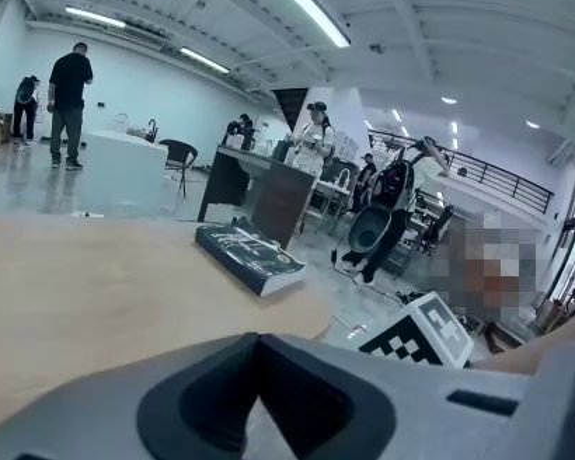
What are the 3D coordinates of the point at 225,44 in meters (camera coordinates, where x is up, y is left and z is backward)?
(3.851, 1.156, -3.372)

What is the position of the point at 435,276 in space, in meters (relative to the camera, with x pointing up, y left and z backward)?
(-0.623, -2.013, -2.584)

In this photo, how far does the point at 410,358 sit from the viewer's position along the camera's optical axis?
147 millimetres

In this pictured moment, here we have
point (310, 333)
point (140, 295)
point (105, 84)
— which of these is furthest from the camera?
point (105, 84)

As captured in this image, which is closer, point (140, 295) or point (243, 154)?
point (140, 295)

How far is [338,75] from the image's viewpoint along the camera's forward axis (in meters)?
3.456

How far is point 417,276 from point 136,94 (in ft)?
20.442

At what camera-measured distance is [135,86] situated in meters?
3.327

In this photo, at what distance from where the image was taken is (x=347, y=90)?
11.242 ft

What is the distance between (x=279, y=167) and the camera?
133.3cm

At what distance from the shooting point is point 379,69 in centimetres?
289.5

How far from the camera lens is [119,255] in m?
0.334

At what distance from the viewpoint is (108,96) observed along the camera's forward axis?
3.090 metres

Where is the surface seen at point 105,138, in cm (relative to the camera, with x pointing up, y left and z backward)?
(78.4, 148.4, -128.8)

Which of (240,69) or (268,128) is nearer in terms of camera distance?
(240,69)

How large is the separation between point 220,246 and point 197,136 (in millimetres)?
5218

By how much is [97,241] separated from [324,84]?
4.550m

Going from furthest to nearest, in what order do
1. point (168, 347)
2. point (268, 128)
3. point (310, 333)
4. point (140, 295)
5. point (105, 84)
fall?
point (268, 128)
point (105, 84)
point (310, 333)
point (140, 295)
point (168, 347)

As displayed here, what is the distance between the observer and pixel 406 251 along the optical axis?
2.863 meters

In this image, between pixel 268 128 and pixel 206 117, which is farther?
pixel 268 128

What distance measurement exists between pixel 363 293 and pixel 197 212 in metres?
1.879

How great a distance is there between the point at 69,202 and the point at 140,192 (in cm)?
66.3

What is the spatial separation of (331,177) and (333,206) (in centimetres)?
53.0
